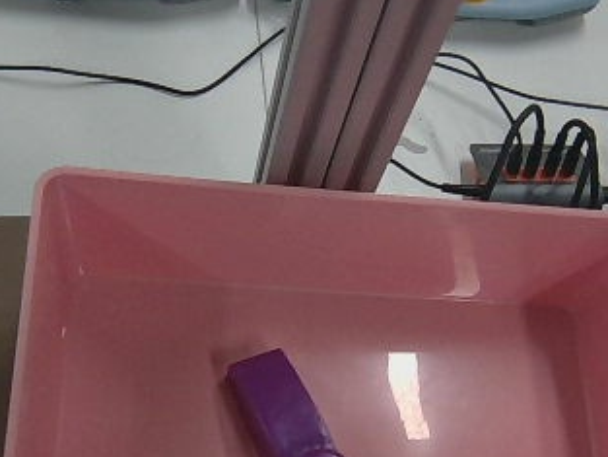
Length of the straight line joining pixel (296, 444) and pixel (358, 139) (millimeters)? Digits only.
154

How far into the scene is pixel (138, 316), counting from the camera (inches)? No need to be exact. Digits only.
20

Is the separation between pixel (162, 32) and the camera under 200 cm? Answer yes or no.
Yes

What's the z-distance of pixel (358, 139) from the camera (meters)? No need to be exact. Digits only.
0.45

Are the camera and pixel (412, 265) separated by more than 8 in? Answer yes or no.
Yes

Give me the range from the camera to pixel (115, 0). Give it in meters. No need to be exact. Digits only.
0.76

